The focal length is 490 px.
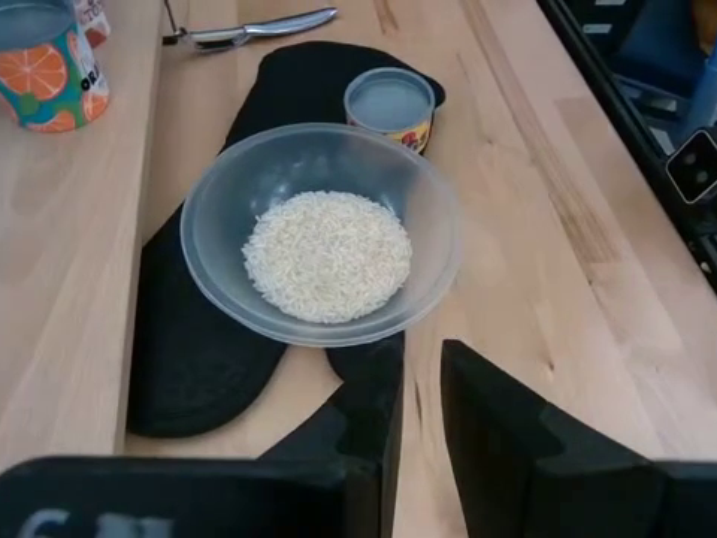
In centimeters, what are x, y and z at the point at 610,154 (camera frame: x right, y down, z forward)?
(21.9, -9.9, 41.2)

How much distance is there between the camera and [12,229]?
0.276 metres

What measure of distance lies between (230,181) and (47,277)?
0.365 feet

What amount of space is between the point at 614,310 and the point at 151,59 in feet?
1.252

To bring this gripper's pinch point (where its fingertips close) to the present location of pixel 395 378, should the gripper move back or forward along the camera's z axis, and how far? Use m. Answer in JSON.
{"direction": "back", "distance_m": 0.025}

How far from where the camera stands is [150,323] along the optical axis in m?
0.283

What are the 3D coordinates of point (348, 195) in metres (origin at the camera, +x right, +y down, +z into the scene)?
(-0.006, -0.050, 0.330)

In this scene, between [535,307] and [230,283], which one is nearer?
[230,283]

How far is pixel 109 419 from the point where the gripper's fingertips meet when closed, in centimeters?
17.8

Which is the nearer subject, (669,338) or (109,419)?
(109,419)

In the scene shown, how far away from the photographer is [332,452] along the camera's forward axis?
2.33 inches

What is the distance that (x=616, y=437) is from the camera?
0.277m

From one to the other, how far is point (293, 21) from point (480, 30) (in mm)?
194

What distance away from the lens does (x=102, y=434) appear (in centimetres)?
21.9

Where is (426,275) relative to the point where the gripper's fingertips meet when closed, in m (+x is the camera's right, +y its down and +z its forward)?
(0.026, -0.016, 0.169)

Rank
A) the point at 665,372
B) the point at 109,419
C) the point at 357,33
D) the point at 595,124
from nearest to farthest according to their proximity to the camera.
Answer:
the point at 109,419 < the point at 665,372 < the point at 595,124 < the point at 357,33

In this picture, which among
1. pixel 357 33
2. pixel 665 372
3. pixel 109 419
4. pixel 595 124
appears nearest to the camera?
pixel 109 419

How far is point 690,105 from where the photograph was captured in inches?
42.37

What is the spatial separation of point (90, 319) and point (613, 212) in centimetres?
36.7

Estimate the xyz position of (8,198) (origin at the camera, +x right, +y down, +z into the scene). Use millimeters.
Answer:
(-206, -42, 288)

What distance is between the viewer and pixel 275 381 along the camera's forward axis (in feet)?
0.922

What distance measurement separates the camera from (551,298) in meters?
0.327

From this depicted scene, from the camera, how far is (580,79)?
18.48 inches

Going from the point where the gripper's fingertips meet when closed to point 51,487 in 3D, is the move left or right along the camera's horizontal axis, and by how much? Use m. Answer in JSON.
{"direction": "left", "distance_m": 0.036}

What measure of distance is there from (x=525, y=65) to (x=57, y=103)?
405mm

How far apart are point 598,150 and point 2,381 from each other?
44.7 cm
